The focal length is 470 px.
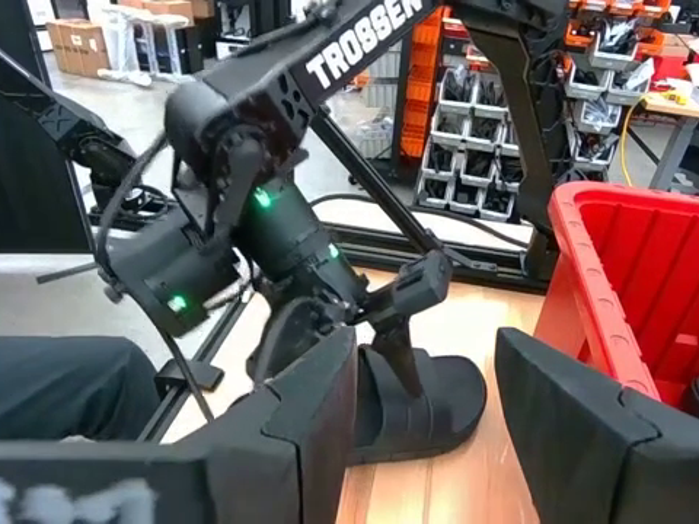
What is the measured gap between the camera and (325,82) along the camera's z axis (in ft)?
0.992

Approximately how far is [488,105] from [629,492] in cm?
218.3

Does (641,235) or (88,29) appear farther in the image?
(88,29)

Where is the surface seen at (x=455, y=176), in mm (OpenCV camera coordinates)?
(502, -402, 2211)

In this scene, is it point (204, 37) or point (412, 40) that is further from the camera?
point (204, 37)

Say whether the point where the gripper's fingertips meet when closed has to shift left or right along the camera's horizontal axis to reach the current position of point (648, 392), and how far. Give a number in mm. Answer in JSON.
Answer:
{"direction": "right", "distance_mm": 120}

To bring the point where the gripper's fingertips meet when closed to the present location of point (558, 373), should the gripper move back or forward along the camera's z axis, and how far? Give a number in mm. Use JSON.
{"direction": "back", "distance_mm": 31}

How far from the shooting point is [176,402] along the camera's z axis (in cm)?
44.3

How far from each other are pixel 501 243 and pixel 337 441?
0.640 metres

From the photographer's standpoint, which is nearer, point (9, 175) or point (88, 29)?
point (9, 175)

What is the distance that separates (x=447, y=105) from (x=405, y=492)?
194.0 centimetres

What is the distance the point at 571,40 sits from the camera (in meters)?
1.866

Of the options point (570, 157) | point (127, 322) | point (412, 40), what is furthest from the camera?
point (412, 40)

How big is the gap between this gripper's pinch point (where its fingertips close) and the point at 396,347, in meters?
0.243

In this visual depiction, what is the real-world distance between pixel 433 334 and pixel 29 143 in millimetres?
1782

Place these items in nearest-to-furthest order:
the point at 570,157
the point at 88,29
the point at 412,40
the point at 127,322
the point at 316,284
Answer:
1. the point at 316,284
2. the point at 570,157
3. the point at 127,322
4. the point at 412,40
5. the point at 88,29

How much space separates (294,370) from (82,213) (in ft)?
6.836

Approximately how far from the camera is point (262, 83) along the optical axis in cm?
27.5

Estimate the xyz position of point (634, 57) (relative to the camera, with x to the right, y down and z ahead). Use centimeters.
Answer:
(111.7, -80.3, 177.5)

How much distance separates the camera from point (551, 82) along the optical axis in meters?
0.411

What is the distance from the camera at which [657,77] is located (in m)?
2.081

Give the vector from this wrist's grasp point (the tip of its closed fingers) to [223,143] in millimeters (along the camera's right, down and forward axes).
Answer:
(-88, -86, 164)

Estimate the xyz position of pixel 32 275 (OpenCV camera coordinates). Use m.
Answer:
(-1.255, 0.056, 1.945)

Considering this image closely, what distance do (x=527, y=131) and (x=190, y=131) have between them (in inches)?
12.86

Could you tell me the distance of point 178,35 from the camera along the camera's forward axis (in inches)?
172.87

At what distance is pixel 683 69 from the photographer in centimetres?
214.0

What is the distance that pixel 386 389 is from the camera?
0.383m
